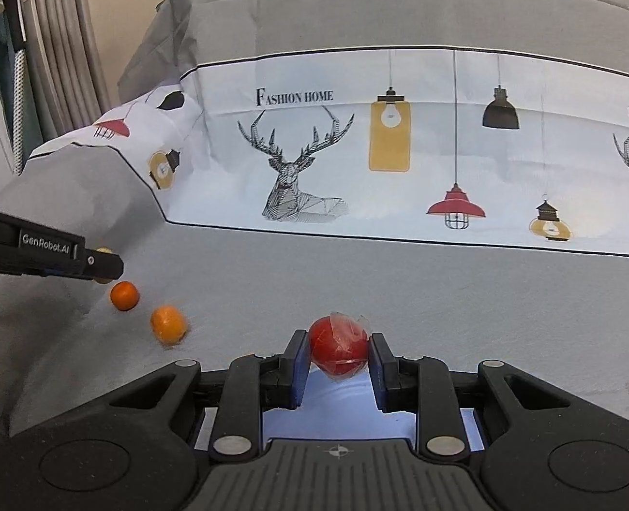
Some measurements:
[INFO] point (573,107) camera distance: 0.415 metres
[INFO] point (261,166) or point (587,288) nearer camera: point (587,288)
[INFO] which farther point (611,196) or point (123,36): point (123,36)
